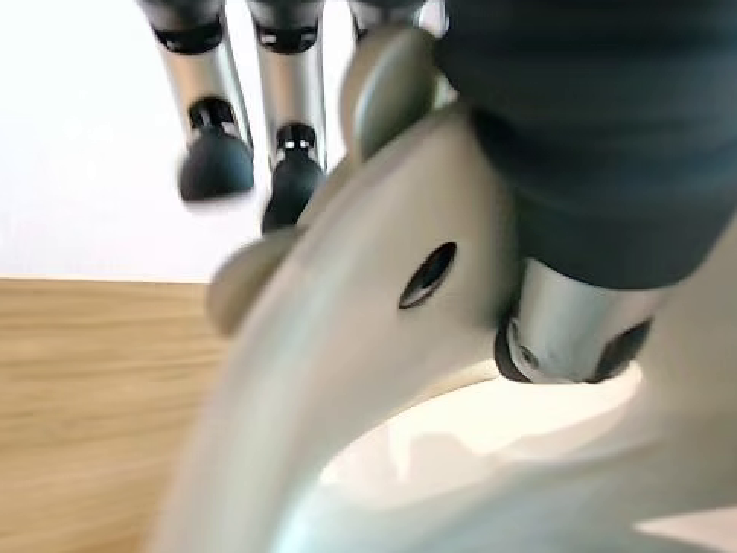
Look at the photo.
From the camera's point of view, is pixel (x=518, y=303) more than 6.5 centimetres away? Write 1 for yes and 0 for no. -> 1
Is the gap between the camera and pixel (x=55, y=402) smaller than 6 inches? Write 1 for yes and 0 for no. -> 1
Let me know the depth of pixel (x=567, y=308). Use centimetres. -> 7.1
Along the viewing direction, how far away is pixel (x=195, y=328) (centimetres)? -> 12.0
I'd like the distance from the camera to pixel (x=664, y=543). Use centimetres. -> 11.5
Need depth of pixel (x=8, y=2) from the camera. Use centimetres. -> 9.5
